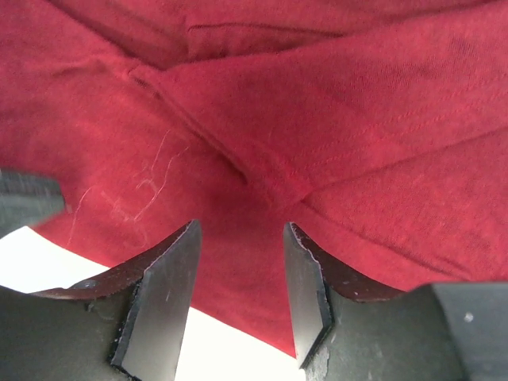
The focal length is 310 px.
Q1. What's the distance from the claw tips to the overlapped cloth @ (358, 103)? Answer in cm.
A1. Distance is 7.9 cm.

